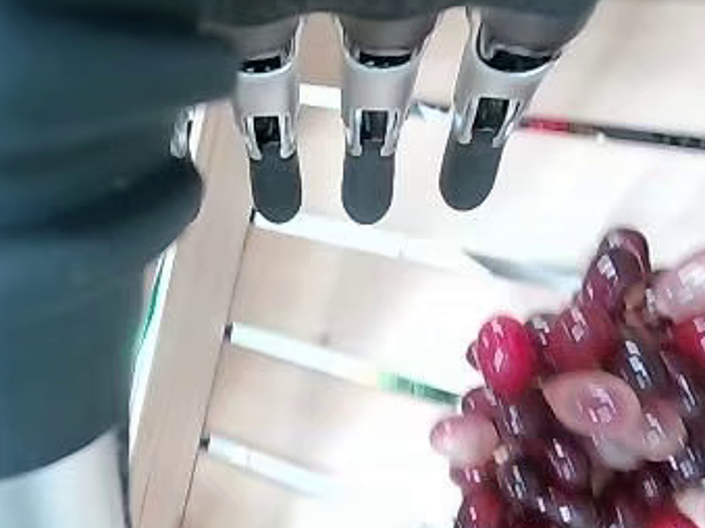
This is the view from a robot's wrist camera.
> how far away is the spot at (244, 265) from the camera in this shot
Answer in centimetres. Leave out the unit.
34.2
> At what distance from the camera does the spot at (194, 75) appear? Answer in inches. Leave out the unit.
2.5
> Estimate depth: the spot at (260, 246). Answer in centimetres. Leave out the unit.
34.0
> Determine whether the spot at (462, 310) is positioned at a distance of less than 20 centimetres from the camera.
no
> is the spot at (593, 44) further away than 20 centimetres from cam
yes
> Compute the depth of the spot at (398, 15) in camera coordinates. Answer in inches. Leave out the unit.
4.0
